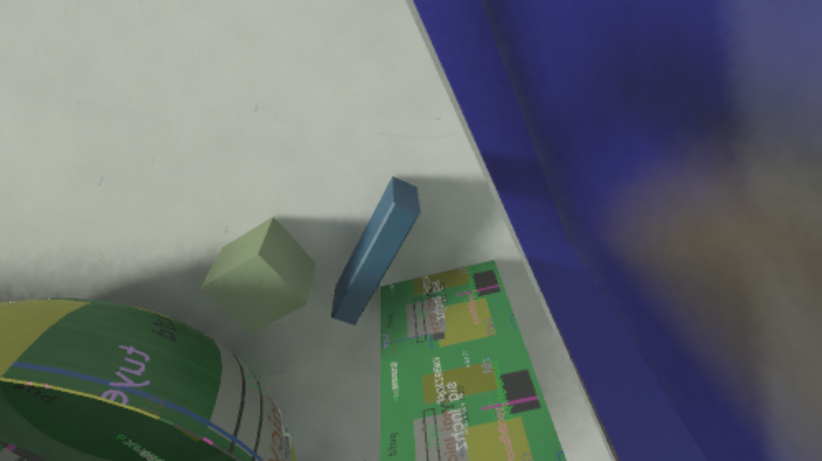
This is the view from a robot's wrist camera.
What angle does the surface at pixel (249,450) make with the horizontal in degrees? 89 deg
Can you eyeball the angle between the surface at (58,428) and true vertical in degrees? 90 deg
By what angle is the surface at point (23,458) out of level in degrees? 47 deg
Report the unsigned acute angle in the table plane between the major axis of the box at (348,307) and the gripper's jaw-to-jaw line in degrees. 63 deg
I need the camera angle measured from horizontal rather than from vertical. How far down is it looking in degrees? 59 deg
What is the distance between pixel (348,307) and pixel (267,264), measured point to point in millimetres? 35 mm
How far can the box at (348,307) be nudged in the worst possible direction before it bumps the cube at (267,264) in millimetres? 11 mm
